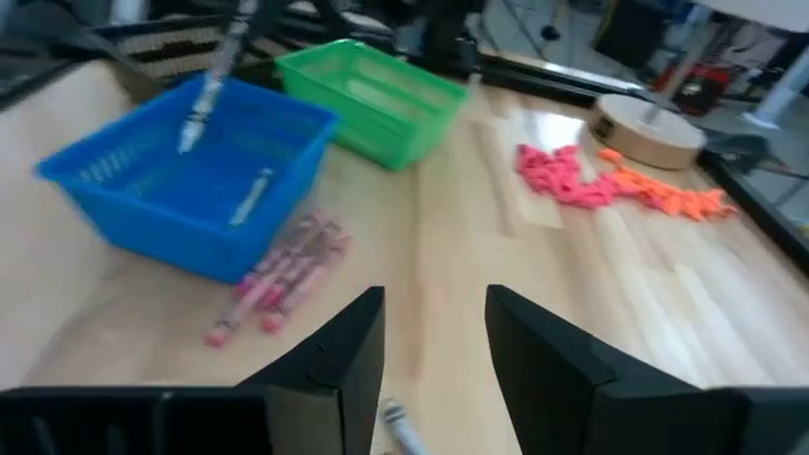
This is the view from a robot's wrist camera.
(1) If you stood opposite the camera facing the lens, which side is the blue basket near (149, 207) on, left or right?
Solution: Right
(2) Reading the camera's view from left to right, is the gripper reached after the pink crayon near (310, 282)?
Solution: Yes
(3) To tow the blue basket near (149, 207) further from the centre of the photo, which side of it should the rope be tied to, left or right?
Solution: Left
